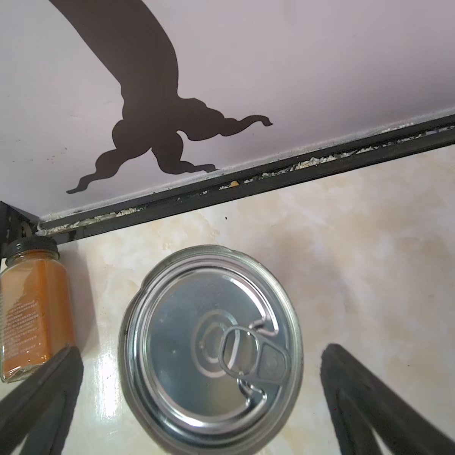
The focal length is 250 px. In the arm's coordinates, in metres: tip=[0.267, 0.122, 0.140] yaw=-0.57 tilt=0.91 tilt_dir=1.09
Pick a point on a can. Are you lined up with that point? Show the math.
Can: at (210, 342)
Where the gripper would land, going straight down: (202, 359)
Gap right in the image ≈ 0.004 m
Gap up in the image ≈ 0.007 m
Image right, in the arm's axes = (cos(yaw), sin(yaw)) = (cos(-0.57), sin(-0.57)) = (0.842, -0.540)
Image up, in the arm's axes = (-sin(yaw), cos(yaw)) = (0.540, 0.842)
Move = gap right · image right + gap up · image up = 0.004 · (0.842, -0.540) + 0.007 · (0.540, 0.842) = (0.007, 0.004) m
Goal = tip + move = (0.267, 0.122) + (0.007, 0.004) = (0.274, 0.126) m
Distance to move = √(0.007² + 0.004²) = 0.008 m
Lined up (within 0.02 m)? 0.008 < 0.02, so yes
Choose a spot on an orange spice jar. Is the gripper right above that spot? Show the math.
Orange spice jar: at (36, 311)
Where the gripper would land, going straight down: (202, 359)
Gap right in the image ≈ -0.139 m
Gap up in the image ≈ 0.030 m
Image right, in the arm's axes = (cos(yaw), sin(yaw)) = (cos(-0.57), sin(-0.57)) = (0.842, -0.540)
Image up, in the arm's axes = (-sin(yaw), cos(yaw)) = (0.540, 0.842)
Move = gap right · image right + gap up · image up = -0.139 · (0.842, -0.540) + 0.030 · (0.540, 0.842) = (-0.101, 0.100) m
Goal = tip + move = (0.267, 0.122) + (-0.101, 0.100) = (0.166, 0.222) m
Distance to move = √((-0.101)² + 0.100²) = 0.142 m
Lined up (within 0.02 m)? 0.142 ≥ 0.02, so no
